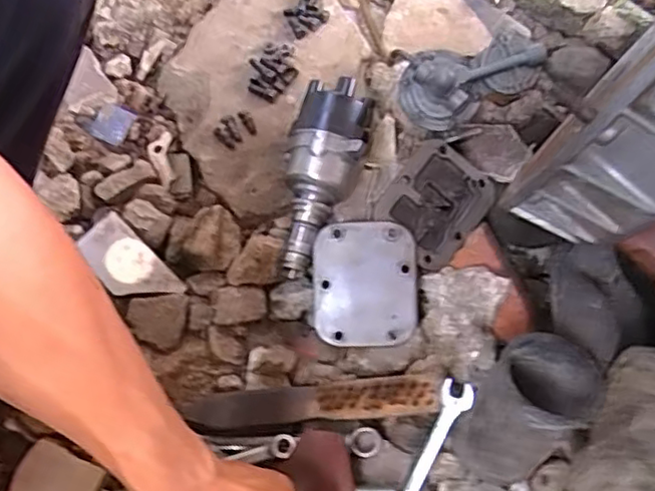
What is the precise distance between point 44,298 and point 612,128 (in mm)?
282

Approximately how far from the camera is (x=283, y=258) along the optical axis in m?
0.597

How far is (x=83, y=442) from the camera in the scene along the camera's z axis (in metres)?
0.334

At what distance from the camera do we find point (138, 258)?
60.3 cm

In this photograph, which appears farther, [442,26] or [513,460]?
[442,26]

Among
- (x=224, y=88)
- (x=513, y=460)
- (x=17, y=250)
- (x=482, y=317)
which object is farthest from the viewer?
(x=224, y=88)

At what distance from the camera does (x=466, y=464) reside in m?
0.555

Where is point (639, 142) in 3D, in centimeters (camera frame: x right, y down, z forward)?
(16.4, -5.4, 34.0)

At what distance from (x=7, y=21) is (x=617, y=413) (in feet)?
1.427

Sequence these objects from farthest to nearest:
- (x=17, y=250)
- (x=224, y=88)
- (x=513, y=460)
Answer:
1. (x=224, y=88)
2. (x=513, y=460)
3. (x=17, y=250)

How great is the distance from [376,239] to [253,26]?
0.286 meters

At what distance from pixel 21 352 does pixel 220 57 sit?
1.540 feet

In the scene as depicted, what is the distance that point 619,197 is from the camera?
0.367 meters

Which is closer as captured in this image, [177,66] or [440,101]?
[440,101]

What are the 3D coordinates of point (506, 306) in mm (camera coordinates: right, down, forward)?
(158, 54, 572)

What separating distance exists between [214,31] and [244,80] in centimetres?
8.1

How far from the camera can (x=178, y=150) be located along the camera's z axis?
2.150 ft

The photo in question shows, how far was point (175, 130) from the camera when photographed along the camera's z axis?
66.6cm

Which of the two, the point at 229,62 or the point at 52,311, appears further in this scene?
the point at 229,62

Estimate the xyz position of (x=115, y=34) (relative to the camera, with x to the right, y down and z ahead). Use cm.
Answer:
(-23.1, -23.0, 70.4)

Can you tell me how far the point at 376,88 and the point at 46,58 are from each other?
0.448m

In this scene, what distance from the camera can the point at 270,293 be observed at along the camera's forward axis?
60.6 cm

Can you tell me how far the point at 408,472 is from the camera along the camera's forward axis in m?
0.547
